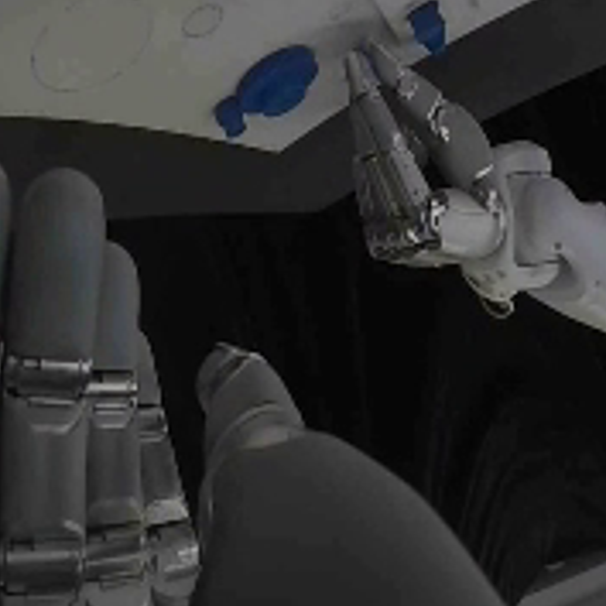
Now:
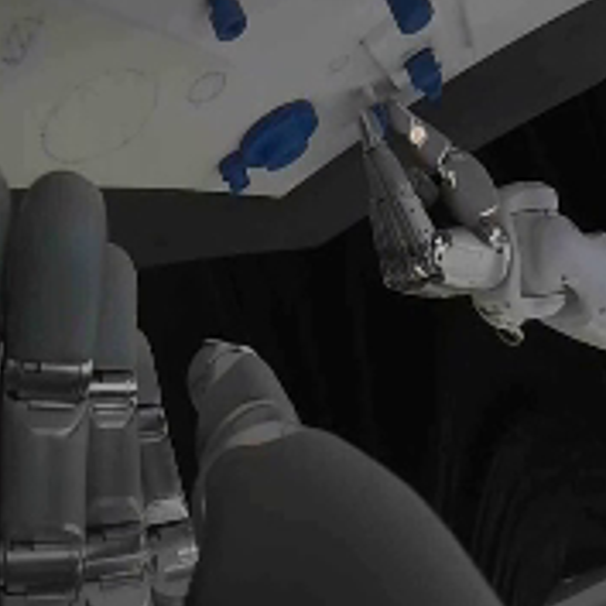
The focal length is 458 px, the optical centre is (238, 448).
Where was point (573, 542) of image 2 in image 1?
[561, 527]
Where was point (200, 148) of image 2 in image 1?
[196, 89]
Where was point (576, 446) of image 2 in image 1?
[568, 431]
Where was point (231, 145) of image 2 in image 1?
[227, 89]
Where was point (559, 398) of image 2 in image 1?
[552, 382]
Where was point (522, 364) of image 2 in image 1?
[514, 344]
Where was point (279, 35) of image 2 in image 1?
out of view
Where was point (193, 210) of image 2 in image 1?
[187, 157]
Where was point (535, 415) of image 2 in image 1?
[528, 397]
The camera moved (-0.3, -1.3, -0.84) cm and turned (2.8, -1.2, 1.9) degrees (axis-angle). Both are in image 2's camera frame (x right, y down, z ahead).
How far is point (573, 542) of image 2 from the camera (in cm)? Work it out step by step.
In image 1: (561, 527)
Lens distortion: too large to triangulate
Estimated depth ~ 128.3 cm
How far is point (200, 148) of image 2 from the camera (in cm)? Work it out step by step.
In image 1: (196, 89)
Lens distortion: too large to triangulate
Estimated depth ~ 28.1 cm
